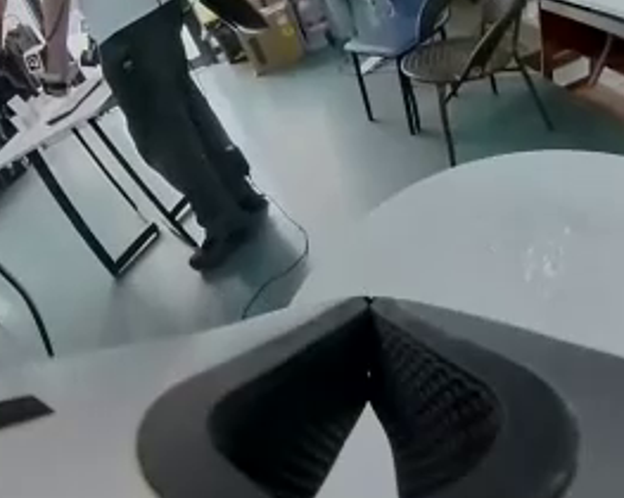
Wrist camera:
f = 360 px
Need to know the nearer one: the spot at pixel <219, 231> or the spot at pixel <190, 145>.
The spot at pixel <190, 145>.
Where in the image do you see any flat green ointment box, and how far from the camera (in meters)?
I can't find the flat green ointment box in this picture.
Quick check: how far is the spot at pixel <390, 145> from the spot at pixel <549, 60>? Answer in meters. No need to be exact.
Approximately 0.9 m.
